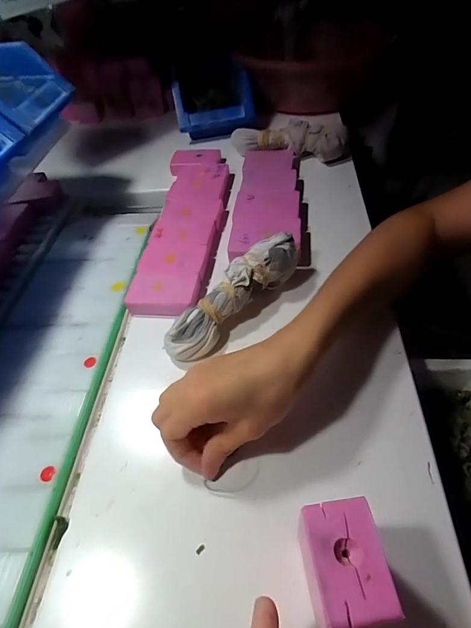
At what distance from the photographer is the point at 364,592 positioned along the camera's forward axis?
16.3 cm

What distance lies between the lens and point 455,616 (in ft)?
0.680

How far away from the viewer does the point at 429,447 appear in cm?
26.5

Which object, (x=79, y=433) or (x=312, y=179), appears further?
(x=312, y=179)

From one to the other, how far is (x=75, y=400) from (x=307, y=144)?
0.439m

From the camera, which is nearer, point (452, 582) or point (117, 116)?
point (452, 582)

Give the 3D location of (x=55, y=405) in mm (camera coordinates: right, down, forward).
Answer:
(-149, 76, 308)

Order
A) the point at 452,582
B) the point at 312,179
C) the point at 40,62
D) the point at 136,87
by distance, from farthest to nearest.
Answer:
1. the point at 136,87
2. the point at 312,179
3. the point at 40,62
4. the point at 452,582

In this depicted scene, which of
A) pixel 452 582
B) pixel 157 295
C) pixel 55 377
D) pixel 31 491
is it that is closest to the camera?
pixel 452 582

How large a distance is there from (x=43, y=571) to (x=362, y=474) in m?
0.221

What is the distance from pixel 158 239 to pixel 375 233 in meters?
0.233

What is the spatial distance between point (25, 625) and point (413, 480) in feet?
0.854

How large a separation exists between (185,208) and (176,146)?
0.221m

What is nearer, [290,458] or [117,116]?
[290,458]

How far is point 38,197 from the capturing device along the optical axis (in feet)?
1.664

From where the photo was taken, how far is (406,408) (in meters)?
0.286

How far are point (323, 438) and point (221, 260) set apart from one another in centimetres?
22.9

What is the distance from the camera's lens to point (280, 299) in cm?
37.2

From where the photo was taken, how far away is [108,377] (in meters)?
0.333

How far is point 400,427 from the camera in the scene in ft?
0.909

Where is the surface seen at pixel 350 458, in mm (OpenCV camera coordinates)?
(83, 104, 267)

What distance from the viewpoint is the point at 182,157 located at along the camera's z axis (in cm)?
54.4

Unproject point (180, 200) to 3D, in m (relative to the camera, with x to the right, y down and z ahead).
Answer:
(-0.070, -0.146, 0.479)
